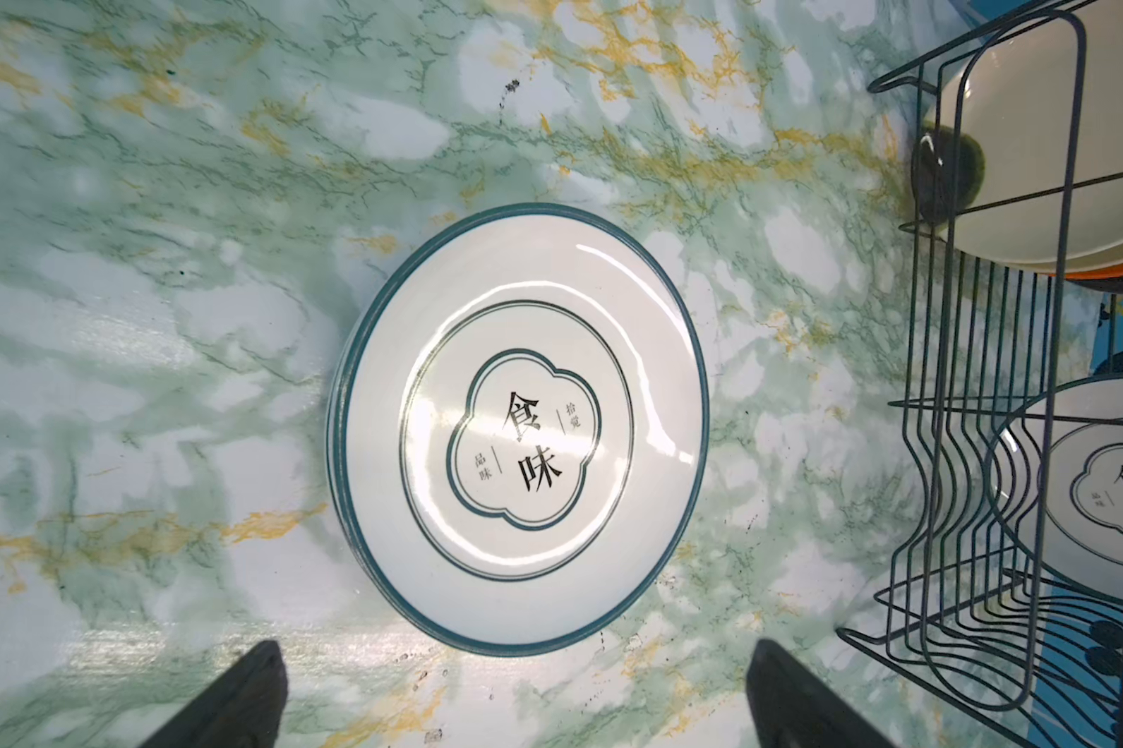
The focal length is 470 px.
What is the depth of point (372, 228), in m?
0.203
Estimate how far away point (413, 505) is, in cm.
18.6
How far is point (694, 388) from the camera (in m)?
0.238
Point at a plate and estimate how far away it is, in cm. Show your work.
Pixel: (519, 401)
Edge pixels: (401, 613), (640, 246)
Size in the image = sqrt((640 - 401)^2 + (613 - 246)^2) = 438 px
Actual size: about 17.7 cm
Depth = focal length * actual size / size in the image = 470 * 17.7 / 438 = 19.0 cm
